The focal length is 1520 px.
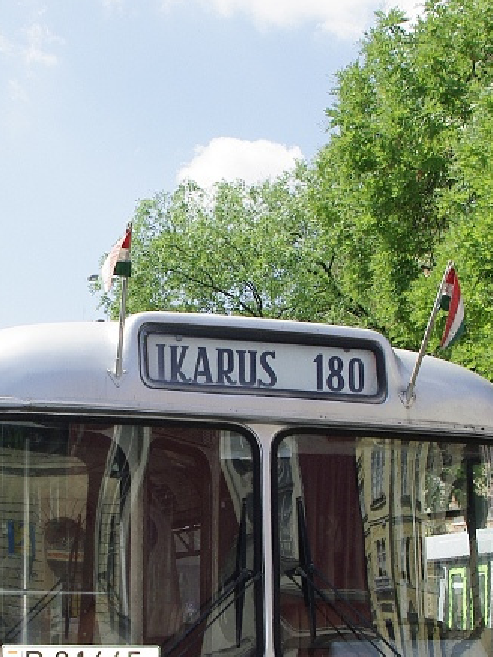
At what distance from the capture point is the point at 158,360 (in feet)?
17.0

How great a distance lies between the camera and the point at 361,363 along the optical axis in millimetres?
5536

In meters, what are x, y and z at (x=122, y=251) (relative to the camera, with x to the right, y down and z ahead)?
(-0.41, -0.25, 5.08)

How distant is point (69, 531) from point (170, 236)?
32.4m

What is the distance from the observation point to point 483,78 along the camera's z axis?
61.3 feet

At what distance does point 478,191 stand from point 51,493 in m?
10.5

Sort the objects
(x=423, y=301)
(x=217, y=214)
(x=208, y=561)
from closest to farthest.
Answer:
1. (x=208, y=561)
2. (x=423, y=301)
3. (x=217, y=214)

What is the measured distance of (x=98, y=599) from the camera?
15.9ft

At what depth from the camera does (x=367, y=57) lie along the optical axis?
66.1 feet

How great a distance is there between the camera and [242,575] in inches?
197

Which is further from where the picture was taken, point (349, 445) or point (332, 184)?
point (332, 184)

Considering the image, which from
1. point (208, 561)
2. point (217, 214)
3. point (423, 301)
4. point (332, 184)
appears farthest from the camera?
point (217, 214)

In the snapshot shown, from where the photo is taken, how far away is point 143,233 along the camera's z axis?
3775 cm

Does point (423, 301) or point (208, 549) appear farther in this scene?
point (423, 301)

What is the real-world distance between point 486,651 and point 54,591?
1636 millimetres

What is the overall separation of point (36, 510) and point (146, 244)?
3274 cm

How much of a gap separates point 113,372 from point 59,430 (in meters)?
0.28

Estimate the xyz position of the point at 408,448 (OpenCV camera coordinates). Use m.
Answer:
(0.59, 0.44, 5.53)

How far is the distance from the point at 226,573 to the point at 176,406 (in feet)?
1.93

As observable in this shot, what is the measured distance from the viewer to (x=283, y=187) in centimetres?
3767

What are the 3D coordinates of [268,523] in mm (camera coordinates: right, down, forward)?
(74, 655, 5092)

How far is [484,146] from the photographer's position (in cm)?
1507

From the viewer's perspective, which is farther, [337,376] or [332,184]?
[332,184]
